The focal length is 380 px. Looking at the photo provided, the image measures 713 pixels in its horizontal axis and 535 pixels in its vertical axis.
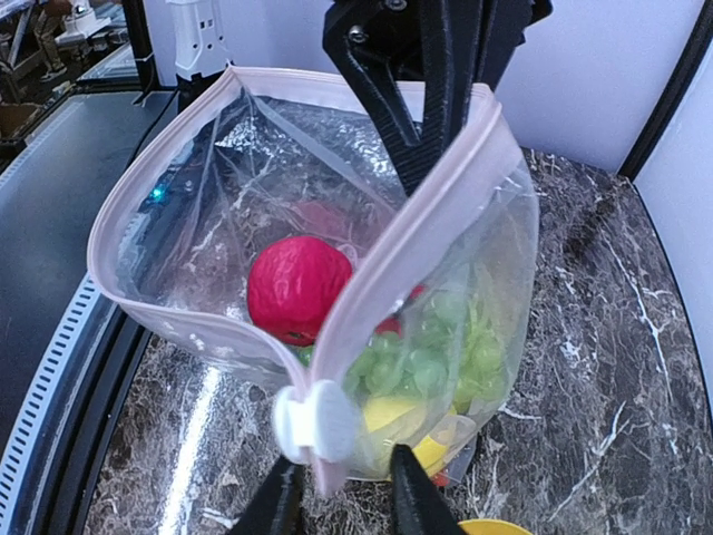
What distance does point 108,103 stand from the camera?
64.8cm

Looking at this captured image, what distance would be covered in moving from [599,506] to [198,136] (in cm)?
45.7

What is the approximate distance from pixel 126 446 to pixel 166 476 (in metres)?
0.05

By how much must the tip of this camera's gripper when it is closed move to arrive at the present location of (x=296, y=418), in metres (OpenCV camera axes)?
(-0.010, -0.023, -0.024)

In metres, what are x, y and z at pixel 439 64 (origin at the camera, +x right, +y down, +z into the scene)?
(0.026, -0.056, 0.093)

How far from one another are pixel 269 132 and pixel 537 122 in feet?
2.07

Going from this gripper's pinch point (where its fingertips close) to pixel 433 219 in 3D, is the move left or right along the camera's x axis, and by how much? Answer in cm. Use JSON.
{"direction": "right", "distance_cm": 1.9}

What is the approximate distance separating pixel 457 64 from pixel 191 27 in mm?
398

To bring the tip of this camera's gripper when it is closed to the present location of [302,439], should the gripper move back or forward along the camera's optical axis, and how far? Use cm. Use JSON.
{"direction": "back", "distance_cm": 2.5}

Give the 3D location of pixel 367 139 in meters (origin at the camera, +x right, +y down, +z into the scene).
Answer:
(0.008, -0.049, 0.141)

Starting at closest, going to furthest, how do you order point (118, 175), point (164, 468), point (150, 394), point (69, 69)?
point (164, 468), point (150, 394), point (118, 175), point (69, 69)

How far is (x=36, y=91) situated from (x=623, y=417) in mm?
3774

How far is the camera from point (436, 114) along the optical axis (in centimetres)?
9.7

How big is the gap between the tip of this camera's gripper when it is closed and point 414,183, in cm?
8.0

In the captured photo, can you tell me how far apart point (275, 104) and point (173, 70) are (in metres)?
0.66

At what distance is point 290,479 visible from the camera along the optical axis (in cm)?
6.9

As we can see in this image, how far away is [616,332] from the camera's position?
0.40 metres

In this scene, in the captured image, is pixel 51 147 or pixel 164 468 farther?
pixel 51 147

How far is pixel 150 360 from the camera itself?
0.35 m

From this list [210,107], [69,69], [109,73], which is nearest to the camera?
[210,107]

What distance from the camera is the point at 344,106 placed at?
141mm

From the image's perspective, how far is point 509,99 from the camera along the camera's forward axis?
1.964ft

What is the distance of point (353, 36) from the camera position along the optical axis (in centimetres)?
11.7

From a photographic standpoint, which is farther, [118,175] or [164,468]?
[118,175]

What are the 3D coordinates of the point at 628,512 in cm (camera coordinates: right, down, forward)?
(29.5, 25.4, 26.5)

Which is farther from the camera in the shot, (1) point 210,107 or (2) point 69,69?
(2) point 69,69

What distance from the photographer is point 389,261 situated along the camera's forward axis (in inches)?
3.19
